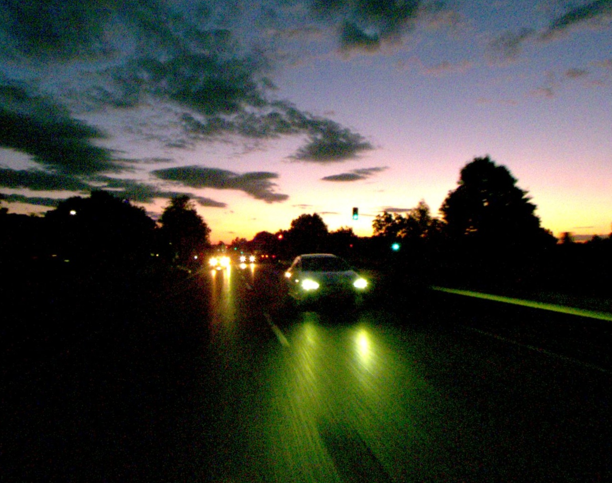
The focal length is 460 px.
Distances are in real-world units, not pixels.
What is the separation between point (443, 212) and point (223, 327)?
145 ft

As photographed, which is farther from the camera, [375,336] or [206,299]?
[206,299]

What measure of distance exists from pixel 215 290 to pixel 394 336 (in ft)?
39.9

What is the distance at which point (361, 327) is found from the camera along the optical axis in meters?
9.91

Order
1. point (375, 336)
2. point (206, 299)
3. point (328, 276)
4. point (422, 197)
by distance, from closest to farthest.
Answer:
point (375, 336)
point (328, 276)
point (206, 299)
point (422, 197)

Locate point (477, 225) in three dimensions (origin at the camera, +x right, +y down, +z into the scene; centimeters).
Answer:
(1682, -148, 4898)

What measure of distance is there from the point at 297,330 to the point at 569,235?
23.0 meters

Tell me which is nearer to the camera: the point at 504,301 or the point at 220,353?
the point at 220,353

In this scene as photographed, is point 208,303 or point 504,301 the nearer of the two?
point 504,301

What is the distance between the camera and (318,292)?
1366 centimetres

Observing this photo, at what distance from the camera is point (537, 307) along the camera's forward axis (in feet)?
27.0

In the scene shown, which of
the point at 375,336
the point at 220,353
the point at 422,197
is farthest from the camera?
the point at 422,197

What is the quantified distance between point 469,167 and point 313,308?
140 ft

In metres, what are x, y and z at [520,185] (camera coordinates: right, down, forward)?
(22.52, -5.95, 53.12)

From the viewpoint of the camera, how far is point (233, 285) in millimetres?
22685

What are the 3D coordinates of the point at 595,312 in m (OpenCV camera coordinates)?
(3.90, 0.99, 6.89)

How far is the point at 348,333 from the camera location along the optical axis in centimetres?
924

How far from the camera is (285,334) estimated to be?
9104mm

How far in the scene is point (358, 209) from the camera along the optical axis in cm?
5128

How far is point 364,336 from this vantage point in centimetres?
888

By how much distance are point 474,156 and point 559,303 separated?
47.0m

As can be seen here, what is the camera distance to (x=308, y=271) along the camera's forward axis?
48.4 feet

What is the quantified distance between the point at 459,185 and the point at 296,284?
4293 cm
